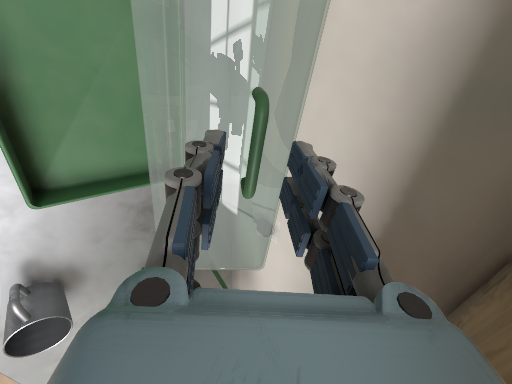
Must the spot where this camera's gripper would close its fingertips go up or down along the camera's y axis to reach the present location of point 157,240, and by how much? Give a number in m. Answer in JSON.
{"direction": "down", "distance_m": 0.022}

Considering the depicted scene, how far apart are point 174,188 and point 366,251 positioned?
72mm

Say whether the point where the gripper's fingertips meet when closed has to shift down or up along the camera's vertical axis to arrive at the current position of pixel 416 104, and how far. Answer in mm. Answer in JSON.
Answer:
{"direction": "up", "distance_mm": 90}

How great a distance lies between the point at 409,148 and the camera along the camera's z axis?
0.28 m

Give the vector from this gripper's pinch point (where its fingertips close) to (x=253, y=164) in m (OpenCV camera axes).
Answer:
(-0.002, -0.014, 0.025)

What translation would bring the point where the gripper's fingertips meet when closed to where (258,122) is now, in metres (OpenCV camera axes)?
(0.002, -0.041, 0.008)

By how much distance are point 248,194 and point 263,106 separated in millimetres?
70

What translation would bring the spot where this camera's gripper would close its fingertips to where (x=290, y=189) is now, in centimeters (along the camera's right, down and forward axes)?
(2.3, 0.6, 0.7)

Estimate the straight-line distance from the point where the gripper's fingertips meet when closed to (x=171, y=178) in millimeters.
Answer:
68

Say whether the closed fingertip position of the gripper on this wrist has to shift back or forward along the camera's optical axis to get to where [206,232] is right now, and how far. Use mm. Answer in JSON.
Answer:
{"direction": "back", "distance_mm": 33}

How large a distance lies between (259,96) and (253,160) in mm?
45

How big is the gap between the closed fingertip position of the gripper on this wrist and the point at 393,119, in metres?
0.23

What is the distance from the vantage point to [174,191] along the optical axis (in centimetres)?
9.0

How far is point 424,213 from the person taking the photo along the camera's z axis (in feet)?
0.94

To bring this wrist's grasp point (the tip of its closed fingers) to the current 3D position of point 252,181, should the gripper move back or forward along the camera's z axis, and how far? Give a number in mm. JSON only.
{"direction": "forward", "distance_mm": 32}

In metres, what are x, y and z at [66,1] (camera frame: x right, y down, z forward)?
(-0.240, -0.241, 0.288)

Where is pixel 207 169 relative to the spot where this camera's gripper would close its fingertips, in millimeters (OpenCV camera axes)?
(-22, -3, -47)

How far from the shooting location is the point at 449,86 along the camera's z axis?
8.98 inches

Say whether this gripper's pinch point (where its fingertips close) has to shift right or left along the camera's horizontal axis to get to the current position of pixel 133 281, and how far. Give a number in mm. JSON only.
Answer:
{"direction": "left", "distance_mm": 27}

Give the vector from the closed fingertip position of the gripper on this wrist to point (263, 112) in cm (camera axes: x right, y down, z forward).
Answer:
(0.5, -4.7, 0.6)
